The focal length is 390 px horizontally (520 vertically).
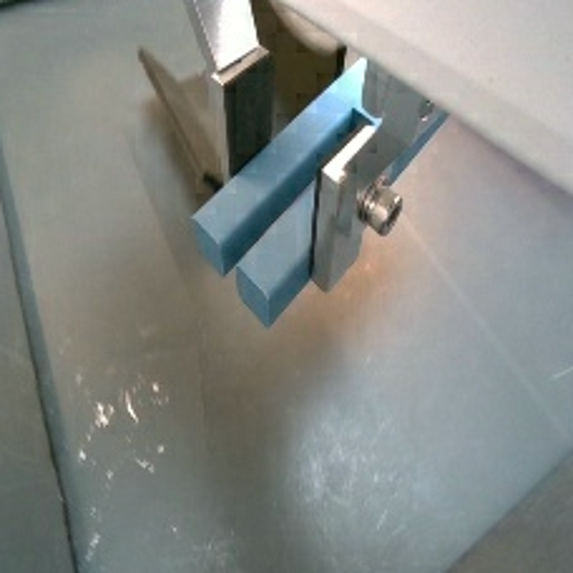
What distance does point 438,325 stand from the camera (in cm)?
25.2

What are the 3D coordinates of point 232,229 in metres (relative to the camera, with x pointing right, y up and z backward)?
(-0.019, 0.015, -0.139)

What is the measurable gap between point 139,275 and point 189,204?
0.183 feet

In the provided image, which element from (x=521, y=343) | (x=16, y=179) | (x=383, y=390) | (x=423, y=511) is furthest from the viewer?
(x=16, y=179)

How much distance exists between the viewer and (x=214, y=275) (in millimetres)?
256

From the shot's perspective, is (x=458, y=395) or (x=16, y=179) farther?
(x=16, y=179)

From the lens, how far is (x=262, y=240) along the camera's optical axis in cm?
13.7

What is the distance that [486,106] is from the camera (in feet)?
0.214

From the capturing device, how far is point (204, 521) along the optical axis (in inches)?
7.48

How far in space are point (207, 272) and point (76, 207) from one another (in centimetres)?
10.5

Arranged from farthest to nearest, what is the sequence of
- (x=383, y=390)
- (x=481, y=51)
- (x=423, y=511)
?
1. (x=383, y=390)
2. (x=423, y=511)
3. (x=481, y=51)

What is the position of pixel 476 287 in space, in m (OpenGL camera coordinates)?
(0.127, -0.001, -0.268)

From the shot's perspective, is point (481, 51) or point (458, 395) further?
point (458, 395)

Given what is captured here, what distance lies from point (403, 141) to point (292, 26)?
0.685 ft

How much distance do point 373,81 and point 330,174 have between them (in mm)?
27

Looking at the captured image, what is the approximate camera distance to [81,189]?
28.1cm

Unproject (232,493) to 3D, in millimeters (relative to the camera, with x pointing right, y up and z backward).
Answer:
(-28, -79, -197)

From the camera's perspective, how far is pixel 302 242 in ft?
0.449

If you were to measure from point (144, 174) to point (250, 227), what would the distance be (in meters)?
0.181

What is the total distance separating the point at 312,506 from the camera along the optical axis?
198 millimetres

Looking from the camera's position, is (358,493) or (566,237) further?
(566,237)

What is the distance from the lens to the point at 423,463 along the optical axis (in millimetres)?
212

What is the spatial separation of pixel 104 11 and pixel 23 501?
0.365 metres
